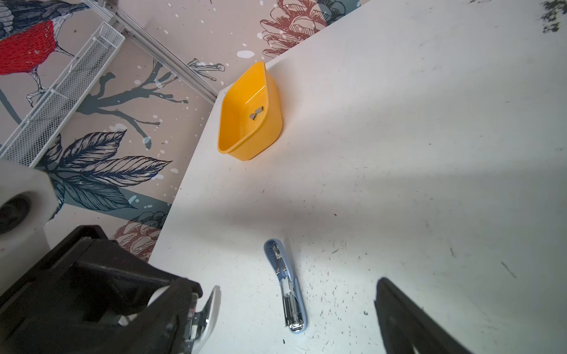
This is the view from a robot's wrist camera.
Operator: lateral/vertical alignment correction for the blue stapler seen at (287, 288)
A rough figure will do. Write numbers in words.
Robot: Right: one centimetre and down: sixteen centimetres
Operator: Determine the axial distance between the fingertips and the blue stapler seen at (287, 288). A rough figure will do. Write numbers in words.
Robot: Eleven centimetres
